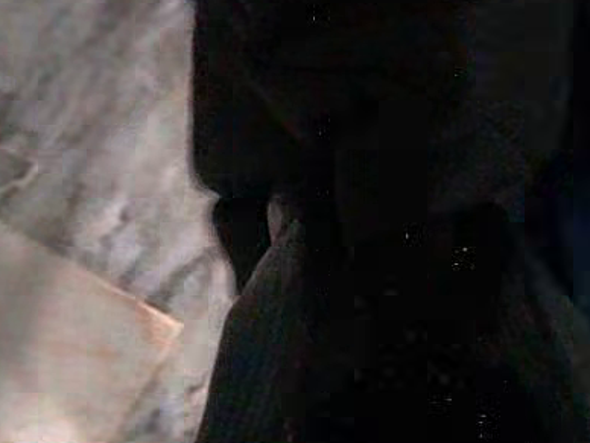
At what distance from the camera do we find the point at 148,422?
2.362ft

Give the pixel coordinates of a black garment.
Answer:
(361, 113)

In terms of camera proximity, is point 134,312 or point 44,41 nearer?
point 134,312

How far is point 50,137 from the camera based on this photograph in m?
0.880

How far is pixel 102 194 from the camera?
0.843 metres

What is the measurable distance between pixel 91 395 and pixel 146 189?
0.268 m

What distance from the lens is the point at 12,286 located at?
78.7 cm

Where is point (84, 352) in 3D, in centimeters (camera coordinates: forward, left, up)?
(75.2, 24.6, -15.2)

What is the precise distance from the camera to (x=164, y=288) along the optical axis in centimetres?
78.7

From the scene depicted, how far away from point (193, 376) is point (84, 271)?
196mm

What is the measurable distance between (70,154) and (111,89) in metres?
0.122

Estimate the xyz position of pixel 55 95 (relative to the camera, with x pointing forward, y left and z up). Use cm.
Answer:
(91.1, 35.2, 18.7)

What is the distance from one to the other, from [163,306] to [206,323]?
0.057 metres

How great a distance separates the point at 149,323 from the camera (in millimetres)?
768

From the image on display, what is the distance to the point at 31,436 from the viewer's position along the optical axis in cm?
71.2

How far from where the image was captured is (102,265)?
31.46 inches
